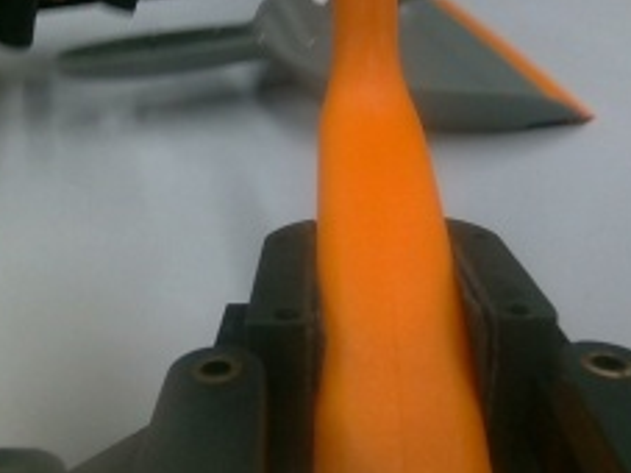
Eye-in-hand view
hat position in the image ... not in this picture
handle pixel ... (x=376, y=182)
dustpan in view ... 1
